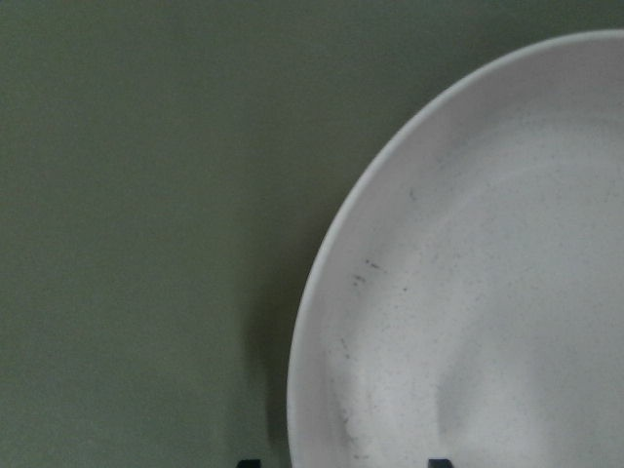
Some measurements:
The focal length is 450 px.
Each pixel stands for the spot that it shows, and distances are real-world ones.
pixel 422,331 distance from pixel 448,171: 2.3 inches
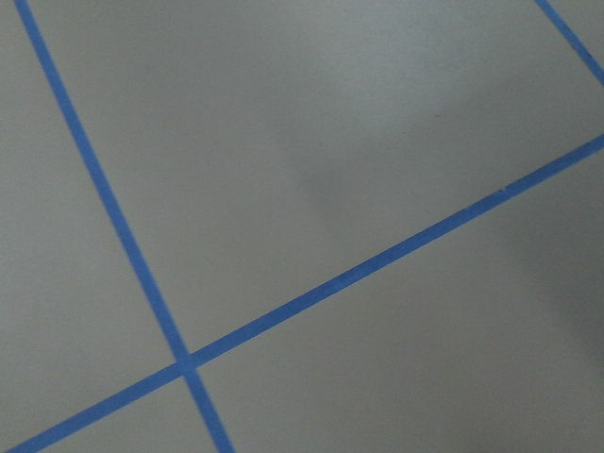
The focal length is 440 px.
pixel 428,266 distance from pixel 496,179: 3.5 inches
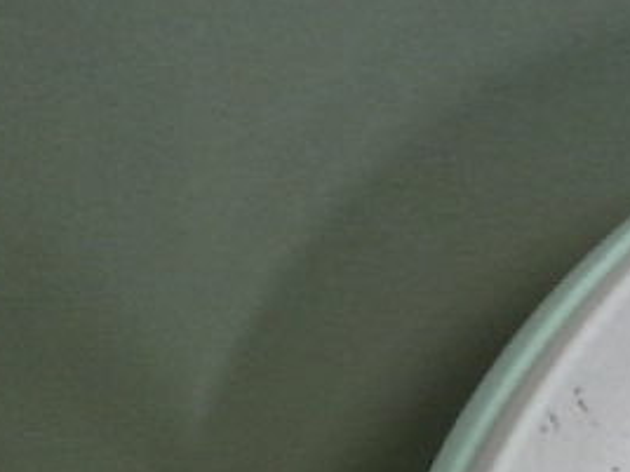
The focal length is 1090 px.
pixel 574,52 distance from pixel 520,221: 1.2 inches
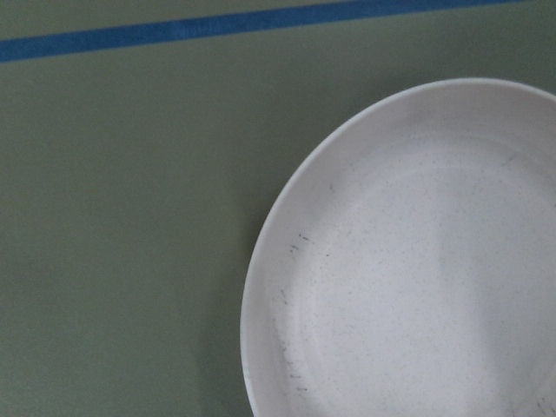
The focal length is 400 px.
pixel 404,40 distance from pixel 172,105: 5.0 inches
